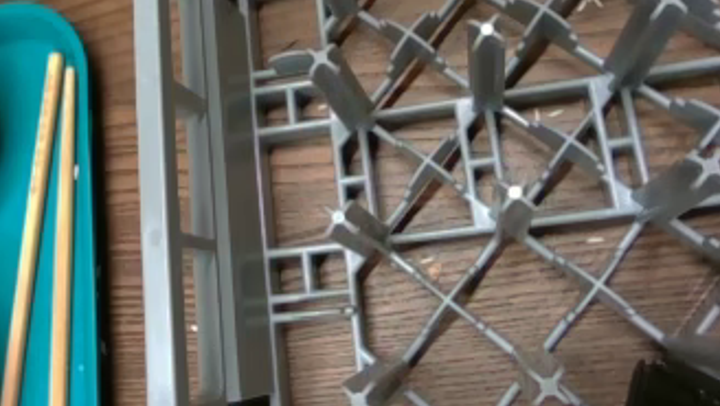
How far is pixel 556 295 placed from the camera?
0.947 ft

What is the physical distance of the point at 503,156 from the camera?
29.5 centimetres

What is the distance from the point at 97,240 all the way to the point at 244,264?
0.320 ft

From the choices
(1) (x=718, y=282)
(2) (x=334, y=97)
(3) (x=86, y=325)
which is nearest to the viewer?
(2) (x=334, y=97)

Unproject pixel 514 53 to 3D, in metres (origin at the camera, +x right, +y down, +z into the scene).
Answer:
(0.063, -0.062, 0.296)

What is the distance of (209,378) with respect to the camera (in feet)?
0.799

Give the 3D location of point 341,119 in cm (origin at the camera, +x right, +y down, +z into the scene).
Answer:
(-0.8, -3.3, 28.2)

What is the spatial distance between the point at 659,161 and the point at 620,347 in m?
0.073

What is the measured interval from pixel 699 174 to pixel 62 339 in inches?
10.36

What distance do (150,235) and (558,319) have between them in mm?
160

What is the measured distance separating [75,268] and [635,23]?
253 millimetres

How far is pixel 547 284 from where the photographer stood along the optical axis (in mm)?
290

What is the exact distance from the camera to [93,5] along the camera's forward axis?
13.81 inches

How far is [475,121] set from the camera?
297 millimetres

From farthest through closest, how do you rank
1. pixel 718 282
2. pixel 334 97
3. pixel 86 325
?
pixel 86 325
pixel 718 282
pixel 334 97

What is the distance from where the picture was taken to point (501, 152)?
29.6 centimetres

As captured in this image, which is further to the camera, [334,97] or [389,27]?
[389,27]

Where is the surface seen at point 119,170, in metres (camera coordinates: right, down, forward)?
(-0.115, -0.016, 0.333)

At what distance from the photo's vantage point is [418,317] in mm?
294

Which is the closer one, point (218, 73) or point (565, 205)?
point (218, 73)

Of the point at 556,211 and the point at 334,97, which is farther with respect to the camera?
the point at 556,211

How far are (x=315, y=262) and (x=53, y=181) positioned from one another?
0.139 m

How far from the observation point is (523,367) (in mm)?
275
